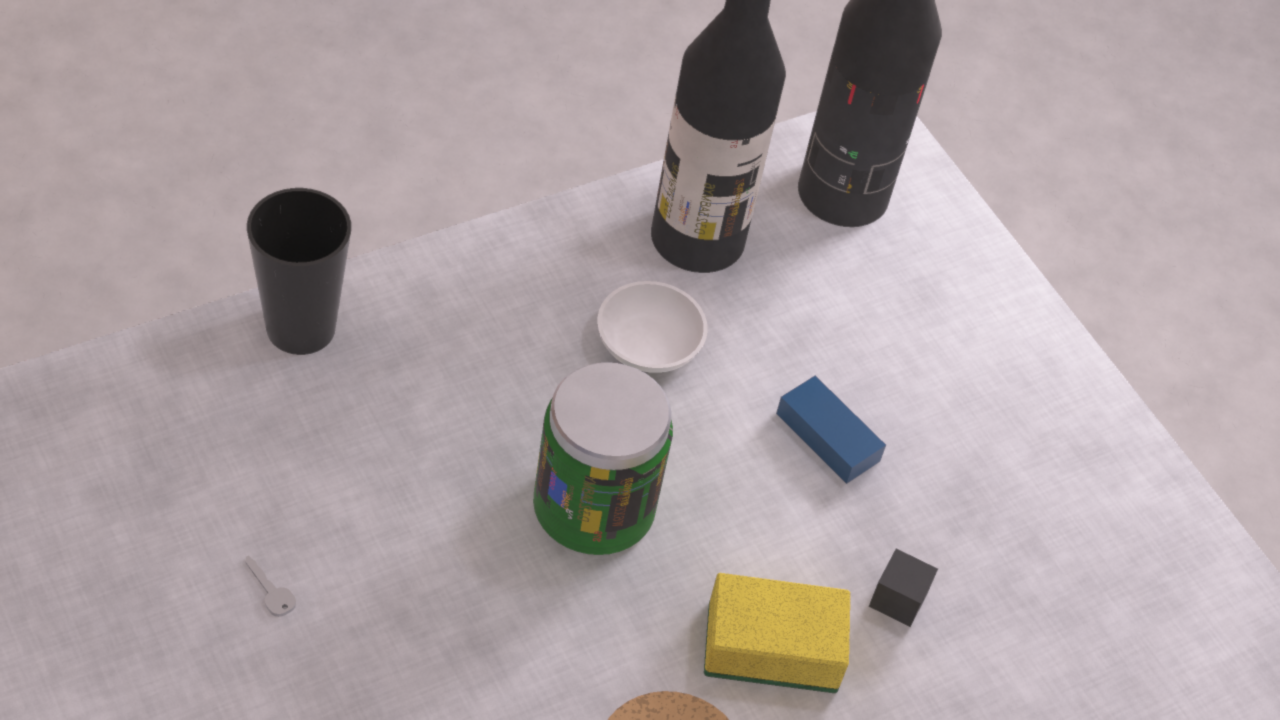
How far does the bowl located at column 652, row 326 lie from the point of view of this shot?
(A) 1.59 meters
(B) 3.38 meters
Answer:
A
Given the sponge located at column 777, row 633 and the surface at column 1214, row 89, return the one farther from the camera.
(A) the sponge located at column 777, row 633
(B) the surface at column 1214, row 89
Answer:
B
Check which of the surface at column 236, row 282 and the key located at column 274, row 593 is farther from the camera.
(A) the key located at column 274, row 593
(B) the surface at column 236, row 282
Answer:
B
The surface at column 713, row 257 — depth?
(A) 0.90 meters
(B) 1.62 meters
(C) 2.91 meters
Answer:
B
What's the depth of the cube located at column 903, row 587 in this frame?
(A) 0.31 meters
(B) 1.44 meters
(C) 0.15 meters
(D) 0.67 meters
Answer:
B
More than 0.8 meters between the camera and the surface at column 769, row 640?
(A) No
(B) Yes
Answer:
B
